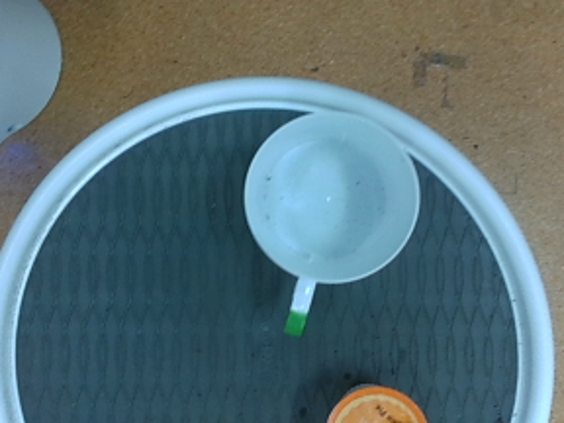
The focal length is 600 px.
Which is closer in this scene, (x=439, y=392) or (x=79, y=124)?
(x=439, y=392)

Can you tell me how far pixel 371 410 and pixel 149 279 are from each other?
0.14 m

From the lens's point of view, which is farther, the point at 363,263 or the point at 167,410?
the point at 167,410

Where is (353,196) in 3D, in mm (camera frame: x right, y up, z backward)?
(38, 8, -314)

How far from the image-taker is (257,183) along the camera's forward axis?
0.25 meters

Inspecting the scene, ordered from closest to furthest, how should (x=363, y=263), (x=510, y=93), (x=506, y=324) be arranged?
(x=363, y=263), (x=506, y=324), (x=510, y=93)

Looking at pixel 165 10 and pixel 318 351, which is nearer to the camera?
pixel 318 351

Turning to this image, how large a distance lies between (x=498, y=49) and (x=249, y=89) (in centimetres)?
27.9

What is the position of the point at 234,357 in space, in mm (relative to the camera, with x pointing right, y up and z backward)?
(-26, -79, -325)

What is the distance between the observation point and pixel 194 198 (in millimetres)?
328

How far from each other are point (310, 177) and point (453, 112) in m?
0.23

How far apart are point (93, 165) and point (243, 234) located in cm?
8.9

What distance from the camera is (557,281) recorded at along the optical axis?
1.610ft

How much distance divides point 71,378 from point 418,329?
188 millimetres

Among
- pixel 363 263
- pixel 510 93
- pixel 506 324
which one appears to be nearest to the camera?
pixel 363 263

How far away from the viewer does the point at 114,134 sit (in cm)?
32.0

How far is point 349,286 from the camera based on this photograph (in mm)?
325

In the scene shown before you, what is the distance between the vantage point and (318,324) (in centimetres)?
32.5

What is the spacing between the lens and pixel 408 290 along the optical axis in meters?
0.33

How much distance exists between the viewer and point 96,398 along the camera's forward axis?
325 mm

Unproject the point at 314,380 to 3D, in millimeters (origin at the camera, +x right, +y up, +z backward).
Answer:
(17, -92, -324)

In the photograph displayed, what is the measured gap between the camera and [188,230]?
328 millimetres
